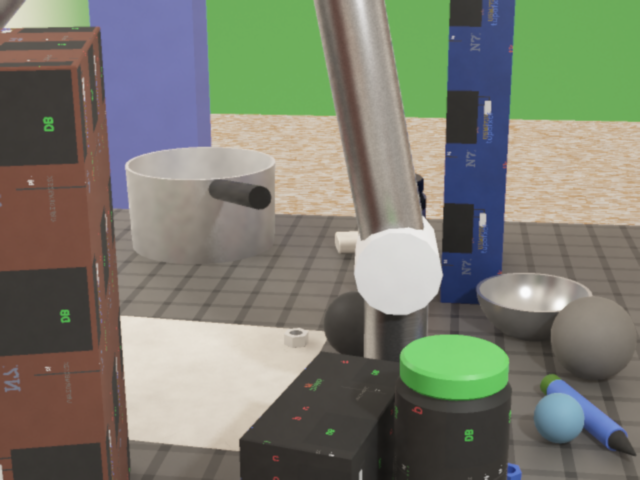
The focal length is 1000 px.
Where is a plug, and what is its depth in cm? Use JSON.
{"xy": [346, 242], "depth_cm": 111.6}
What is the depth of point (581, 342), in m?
0.776
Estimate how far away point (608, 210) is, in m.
3.539
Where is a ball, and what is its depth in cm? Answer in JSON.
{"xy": [559, 418], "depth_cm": 69.0}
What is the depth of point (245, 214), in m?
1.096
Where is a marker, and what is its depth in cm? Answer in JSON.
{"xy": [592, 417], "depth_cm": 71.3}
